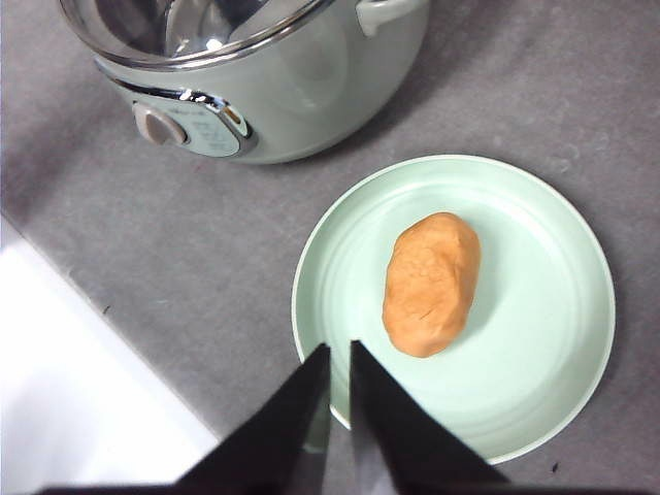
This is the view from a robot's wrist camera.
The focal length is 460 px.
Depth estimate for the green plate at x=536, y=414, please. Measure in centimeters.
~27.9 centimeters
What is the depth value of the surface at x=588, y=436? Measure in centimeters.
~27.9 centimeters
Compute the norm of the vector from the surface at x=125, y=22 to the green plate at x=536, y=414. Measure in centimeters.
~38.6 centimeters
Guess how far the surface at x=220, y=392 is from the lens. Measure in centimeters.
~34.4 centimeters
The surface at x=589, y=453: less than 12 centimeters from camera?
no
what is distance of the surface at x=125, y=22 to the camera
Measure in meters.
~0.344 meters
